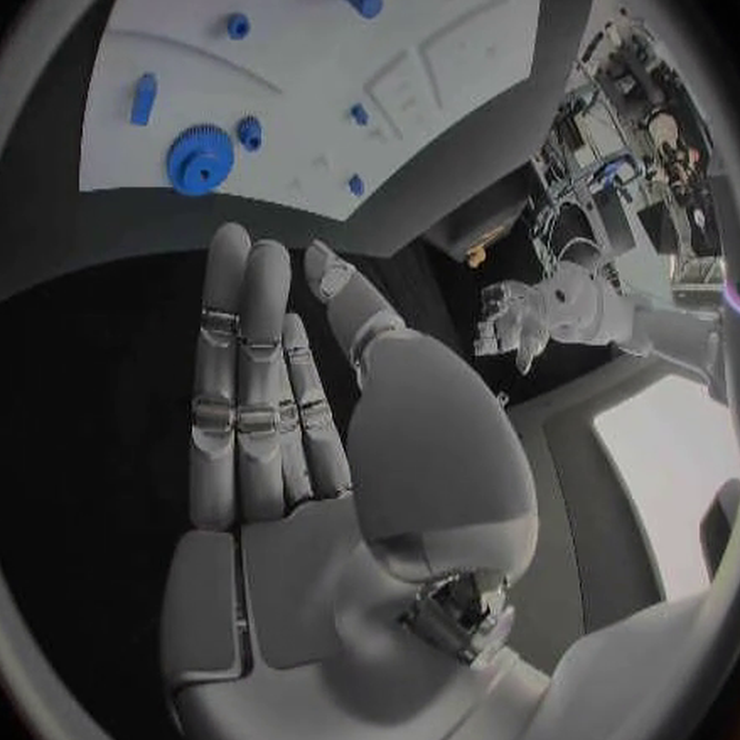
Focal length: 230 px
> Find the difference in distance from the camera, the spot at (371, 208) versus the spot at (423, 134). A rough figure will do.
15 cm.
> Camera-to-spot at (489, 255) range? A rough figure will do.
234 cm.
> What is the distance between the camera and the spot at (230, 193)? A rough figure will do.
19 cm.
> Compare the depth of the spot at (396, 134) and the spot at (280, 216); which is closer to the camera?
The spot at (396, 134).
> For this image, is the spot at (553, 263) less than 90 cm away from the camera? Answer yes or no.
No.
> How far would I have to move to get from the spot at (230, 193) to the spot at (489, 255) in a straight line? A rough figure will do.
282 cm.
